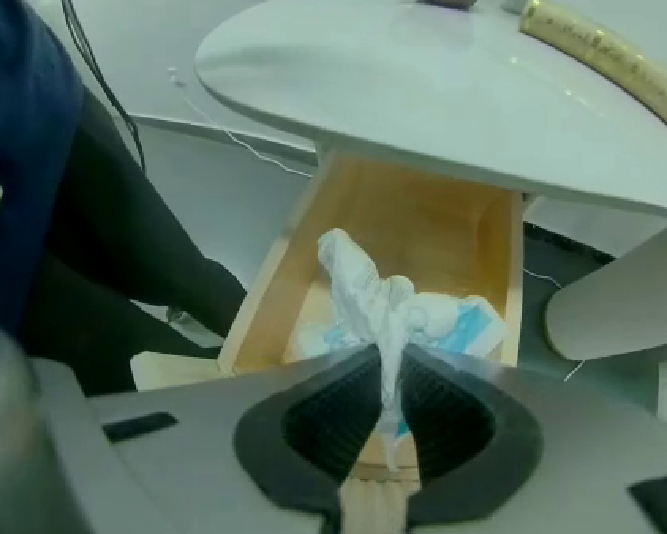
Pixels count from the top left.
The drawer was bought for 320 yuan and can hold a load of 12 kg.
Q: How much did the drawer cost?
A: The drawer cost 320 yuan.
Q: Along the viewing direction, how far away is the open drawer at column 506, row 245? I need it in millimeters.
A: Around 195 mm.
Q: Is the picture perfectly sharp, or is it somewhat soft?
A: The picture is somewhat soft, with fine details blurred.
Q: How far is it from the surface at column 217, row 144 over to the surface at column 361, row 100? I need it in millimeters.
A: approx 1464 mm
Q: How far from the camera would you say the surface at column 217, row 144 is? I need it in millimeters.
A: Around 1234 mm.
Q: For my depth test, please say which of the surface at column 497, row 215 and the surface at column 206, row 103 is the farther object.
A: The surface at column 206, row 103, I'd say.
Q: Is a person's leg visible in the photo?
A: Yes, a person's legs in dark clothing are visible on the left.
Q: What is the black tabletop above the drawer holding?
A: The tabletop is white, not black, and a gold-coloured rolled or tube-like object lies on it.
